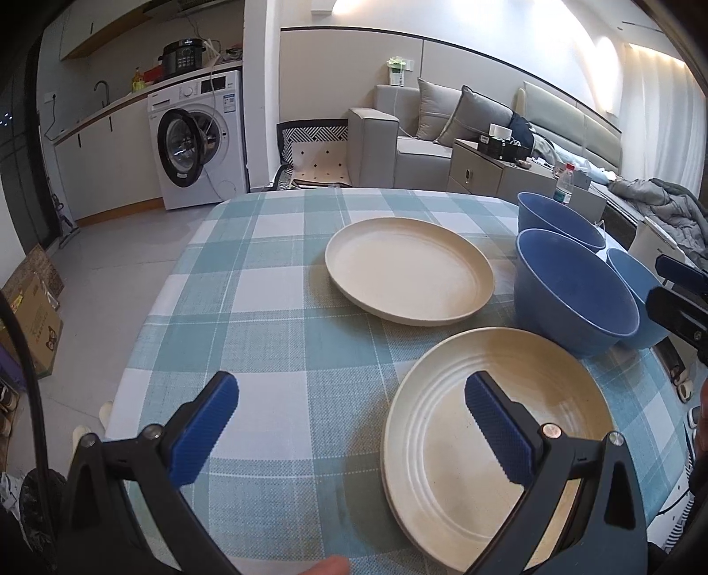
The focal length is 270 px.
1. Does the sofa seen at column 411, row 133 lie farther from the camera than the washing machine seen at column 199, row 142?
yes
2. Which is at less depth: the surface at column 580, row 232 or the large bowl seen at column 571, row 292?
the large bowl seen at column 571, row 292
3. Looking at this photo, what's the depth of the table seen at column 248, row 274?
about 30.8 centimetres
4. Need depth of the surface at column 247, row 185 from the camera.
about 150.1 centimetres
5. Which object, the surface at column 332, row 274 or the surface at column 297, row 115, has more distance to the camera?
the surface at column 297, row 115
6. What's the 3D distance the table seen at column 248, row 274 to the sofa seen at column 411, row 133?
about 188.6 centimetres
7. How much distance separates the camera from the surface at column 436, row 164?
about 128.3 centimetres
